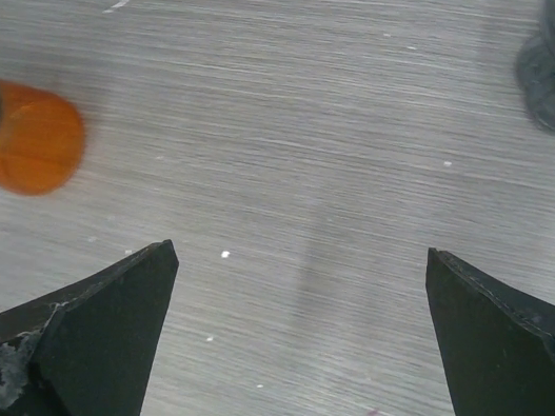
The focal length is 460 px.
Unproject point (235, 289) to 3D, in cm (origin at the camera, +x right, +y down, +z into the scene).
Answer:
(-3.0, 6.0, 33.9)

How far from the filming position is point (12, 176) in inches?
13.59

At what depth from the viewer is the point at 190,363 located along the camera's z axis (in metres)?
0.340

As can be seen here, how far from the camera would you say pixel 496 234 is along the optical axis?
0.297 metres

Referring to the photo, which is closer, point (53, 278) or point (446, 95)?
point (446, 95)

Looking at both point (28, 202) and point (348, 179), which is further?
point (28, 202)

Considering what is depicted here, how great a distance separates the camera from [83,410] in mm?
94

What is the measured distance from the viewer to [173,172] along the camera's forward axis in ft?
1.202

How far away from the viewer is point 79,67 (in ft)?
1.329

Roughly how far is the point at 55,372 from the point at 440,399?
272 millimetres

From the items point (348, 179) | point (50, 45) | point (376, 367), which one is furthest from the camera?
point (50, 45)

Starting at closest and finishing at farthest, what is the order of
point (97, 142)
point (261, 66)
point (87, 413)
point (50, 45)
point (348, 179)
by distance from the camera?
point (87, 413) → point (348, 179) → point (261, 66) → point (97, 142) → point (50, 45)

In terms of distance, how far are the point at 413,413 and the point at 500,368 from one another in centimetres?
23.3

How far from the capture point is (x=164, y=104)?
0.378 meters

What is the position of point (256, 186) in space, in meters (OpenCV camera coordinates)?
(-0.015, -0.016, 0.347)

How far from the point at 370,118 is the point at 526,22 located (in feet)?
0.426

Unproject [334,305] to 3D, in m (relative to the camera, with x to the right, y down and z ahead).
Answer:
(0.041, 0.069, 0.318)

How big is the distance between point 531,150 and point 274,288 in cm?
20.3

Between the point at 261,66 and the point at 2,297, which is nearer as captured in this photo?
the point at 261,66

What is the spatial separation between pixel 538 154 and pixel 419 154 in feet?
0.260

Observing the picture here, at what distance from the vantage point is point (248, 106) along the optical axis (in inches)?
14.11

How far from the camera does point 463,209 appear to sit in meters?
0.305

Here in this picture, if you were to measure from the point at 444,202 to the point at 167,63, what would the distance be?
0.815 ft
